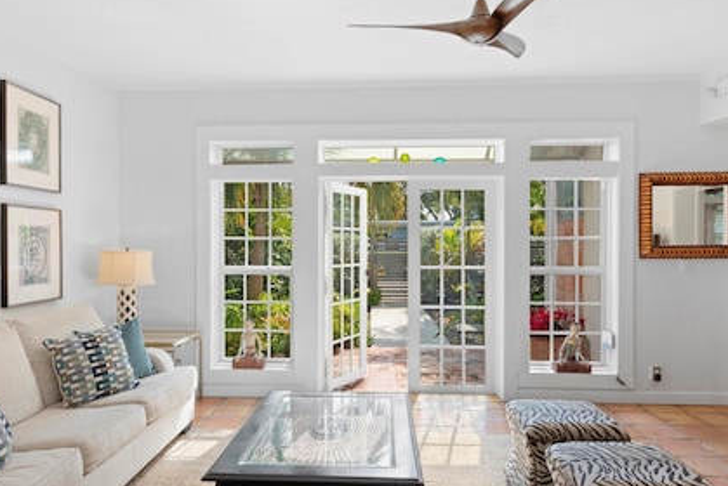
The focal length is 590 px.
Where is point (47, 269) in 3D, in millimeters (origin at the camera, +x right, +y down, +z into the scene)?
(-2194, 190, 4080)

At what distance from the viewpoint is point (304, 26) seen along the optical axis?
374cm

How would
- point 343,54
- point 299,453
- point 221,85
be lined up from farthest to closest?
point 221,85
point 343,54
point 299,453

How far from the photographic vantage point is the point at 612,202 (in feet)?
16.5

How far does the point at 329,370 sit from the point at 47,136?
2.88 metres

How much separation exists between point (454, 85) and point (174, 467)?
11.8 ft

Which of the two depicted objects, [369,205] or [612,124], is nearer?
[612,124]

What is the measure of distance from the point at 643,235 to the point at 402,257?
209 centimetres

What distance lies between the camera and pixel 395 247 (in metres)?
5.65

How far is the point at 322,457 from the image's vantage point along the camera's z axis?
2.52 metres

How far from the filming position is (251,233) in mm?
5272

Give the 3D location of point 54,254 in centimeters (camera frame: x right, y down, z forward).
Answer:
(-219, 8, 417)

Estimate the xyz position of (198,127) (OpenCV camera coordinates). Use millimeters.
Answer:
(-1436, -1001, 5151)

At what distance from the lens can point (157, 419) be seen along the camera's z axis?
3.46m

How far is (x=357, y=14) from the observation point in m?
3.55

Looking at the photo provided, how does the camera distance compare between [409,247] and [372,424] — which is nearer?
[372,424]

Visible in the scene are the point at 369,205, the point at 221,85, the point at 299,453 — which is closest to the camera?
the point at 299,453

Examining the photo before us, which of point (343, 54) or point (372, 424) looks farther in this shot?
point (343, 54)

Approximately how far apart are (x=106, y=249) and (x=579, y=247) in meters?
4.04

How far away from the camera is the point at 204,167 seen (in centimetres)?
514

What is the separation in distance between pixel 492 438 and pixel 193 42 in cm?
342

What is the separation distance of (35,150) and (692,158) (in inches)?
197

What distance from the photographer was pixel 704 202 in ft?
15.8
